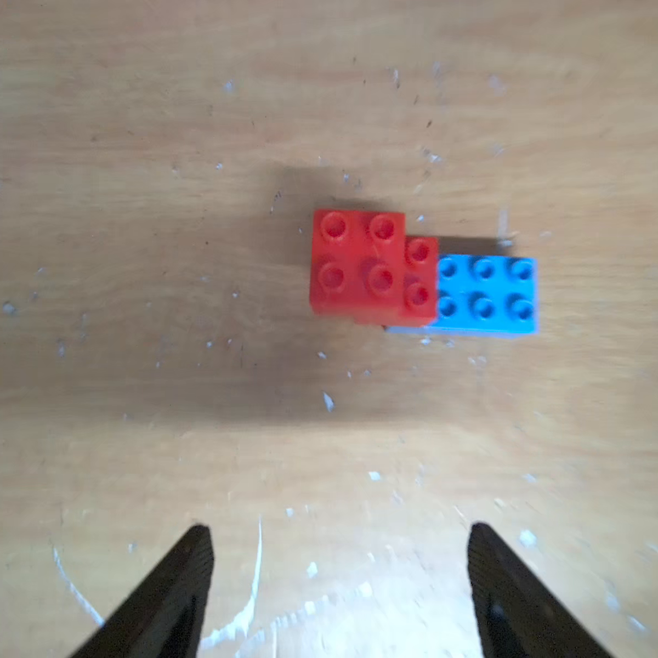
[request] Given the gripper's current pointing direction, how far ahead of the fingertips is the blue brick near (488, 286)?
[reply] About 9 centimetres, forward only.
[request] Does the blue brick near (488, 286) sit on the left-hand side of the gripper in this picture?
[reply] no
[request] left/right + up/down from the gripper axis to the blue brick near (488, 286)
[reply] It's 7 centimetres right and 3 centimetres up in the gripper's frame.
